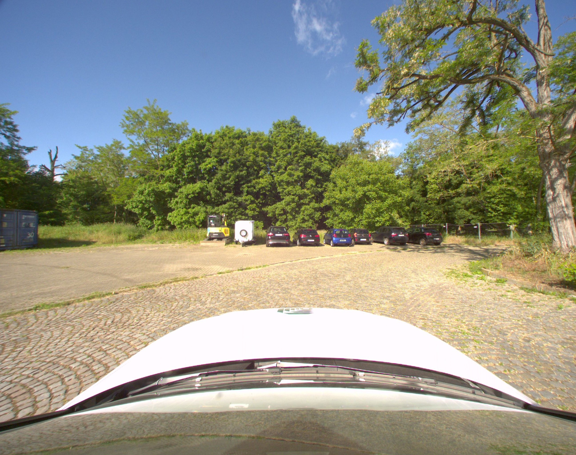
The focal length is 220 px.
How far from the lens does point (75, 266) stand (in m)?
8.64

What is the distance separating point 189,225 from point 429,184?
136ft

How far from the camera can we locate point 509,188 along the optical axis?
16.5m

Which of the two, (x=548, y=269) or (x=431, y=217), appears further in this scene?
(x=431, y=217)

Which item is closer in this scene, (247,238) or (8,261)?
(8,261)

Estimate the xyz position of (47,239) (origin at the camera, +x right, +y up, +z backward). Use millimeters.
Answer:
(-18704, -1013, -16492)

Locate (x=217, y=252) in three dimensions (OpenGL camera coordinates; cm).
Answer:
(-469, -164, -1347)

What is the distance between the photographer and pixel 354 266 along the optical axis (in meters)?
8.61

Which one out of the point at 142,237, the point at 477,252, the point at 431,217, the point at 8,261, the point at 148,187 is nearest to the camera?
the point at 8,261

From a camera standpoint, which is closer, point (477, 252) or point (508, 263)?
point (508, 263)

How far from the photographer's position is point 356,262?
9495 millimetres

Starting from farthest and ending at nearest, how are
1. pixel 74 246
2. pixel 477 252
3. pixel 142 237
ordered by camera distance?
pixel 142 237, pixel 74 246, pixel 477 252

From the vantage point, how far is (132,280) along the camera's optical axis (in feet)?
21.3

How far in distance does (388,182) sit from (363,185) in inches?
132

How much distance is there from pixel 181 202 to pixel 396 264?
26.2 metres

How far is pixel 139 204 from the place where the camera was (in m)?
26.6

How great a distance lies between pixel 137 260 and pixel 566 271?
14.3 metres

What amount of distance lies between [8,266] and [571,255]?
60.0 feet

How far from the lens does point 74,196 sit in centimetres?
4439

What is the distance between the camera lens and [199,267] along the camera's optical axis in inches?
348

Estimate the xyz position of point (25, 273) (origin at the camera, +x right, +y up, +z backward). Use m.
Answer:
(-8.97, -1.57, -7.25)

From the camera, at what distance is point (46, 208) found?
87.9 ft

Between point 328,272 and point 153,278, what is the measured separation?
5473 mm
